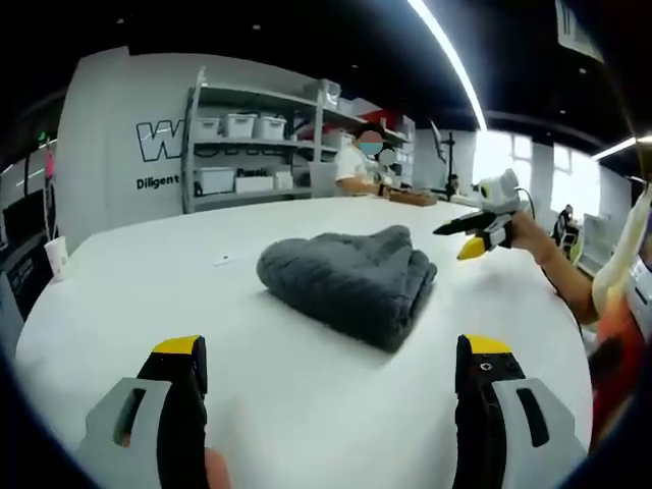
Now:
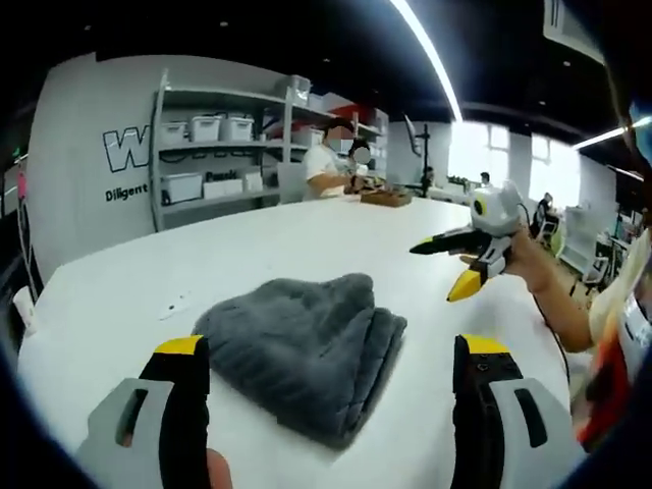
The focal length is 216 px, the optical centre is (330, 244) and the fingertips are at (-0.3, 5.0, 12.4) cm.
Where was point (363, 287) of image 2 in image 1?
[404, 232]
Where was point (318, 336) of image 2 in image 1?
[369, 263]
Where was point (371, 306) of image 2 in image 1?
[410, 246]
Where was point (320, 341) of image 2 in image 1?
[371, 264]
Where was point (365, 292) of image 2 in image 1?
[405, 236]
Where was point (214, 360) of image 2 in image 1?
[279, 277]
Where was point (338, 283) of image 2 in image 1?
[383, 232]
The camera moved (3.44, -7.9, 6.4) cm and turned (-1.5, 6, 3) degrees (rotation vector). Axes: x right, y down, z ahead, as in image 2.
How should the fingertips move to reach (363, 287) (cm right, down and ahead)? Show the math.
Match in image 1: (404, 232)
Lens distortion: small
With the camera's turn undone = (404, 232) rotated by (1.5, -6, -3) degrees = (379, 224)
Parallax in y = 224 - 287 = -63 px
Pixels from centre = 224 - 244 = -20 px
Depth = (focal length × move down - pixels from centre × move ahead) / parallax = (216 × (-7.9) - (-20) × 6.4) / (-63) = (-1706.4 - (-128)) / (-63) = -1578.4 / (-63) = 25.1 cm
Right of the camera ≈ 4.0 cm
Down from the camera ≈ 5.0 cm
Offset = (right, down, depth) - fingertips = (4.0, 5.0, 25.1) - (-0.3, 5.0, 12.4) = (4.3, 0.0, 12.7) cm
Between the fingers? no
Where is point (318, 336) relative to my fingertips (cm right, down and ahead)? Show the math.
Match in image 1: (369, 263)
Lens distortion: too large to triangulate
Depth ≈ 20.7 cm
Right of the camera ≈ -1.2 cm
Down from the camera ≈ 9.4 cm
Offset = (right, down, depth) - fingertips = (-1.2, 9.4, 20.7) - (-0.3, 5.0, 12.4) = (-0.9, 4.4, 8.3) cm
Between the fingers? no
